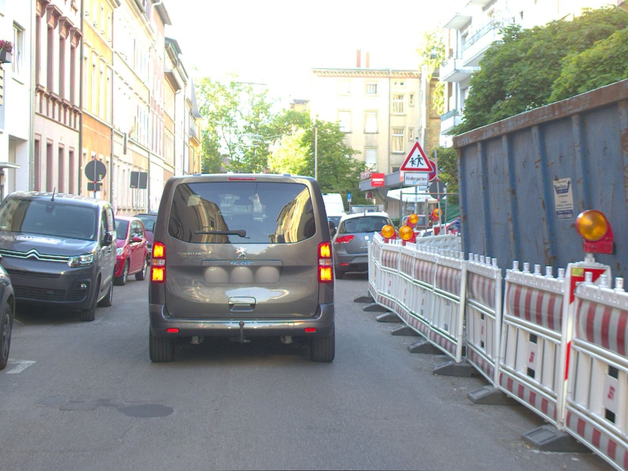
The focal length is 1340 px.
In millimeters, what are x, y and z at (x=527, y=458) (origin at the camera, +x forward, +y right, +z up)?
(8568, 1361, -1412)

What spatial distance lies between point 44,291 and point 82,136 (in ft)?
86.7

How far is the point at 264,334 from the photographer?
40.7 feet

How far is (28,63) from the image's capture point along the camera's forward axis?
35.3 m

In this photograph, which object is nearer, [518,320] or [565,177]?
[565,177]

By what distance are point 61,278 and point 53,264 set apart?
0.30 metres

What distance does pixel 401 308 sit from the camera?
20036mm

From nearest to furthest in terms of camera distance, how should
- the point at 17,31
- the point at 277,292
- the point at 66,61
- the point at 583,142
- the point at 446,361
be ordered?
the point at 583,142
the point at 277,292
the point at 446,361
the point at 17,31
the point at 66,61

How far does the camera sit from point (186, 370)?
1276 centimetres

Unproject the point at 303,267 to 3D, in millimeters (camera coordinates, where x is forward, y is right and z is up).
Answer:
(12548, -102, -292)

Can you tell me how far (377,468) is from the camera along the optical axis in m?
7.93

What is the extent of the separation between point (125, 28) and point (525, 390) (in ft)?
160

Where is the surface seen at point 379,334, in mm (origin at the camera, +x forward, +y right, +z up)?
(17113, 834, -1254)

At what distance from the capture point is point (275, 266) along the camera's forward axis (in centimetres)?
1253

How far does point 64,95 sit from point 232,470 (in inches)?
1308

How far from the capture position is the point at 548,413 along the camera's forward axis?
9547 millimetres

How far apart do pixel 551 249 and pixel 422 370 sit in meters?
2.97

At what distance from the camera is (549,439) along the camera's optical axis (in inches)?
349

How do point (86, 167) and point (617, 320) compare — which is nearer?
point (617, 320)

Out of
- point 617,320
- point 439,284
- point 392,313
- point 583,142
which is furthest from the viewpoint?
point 392,313

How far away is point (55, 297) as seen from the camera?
18.8m

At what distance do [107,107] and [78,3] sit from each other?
346 inches
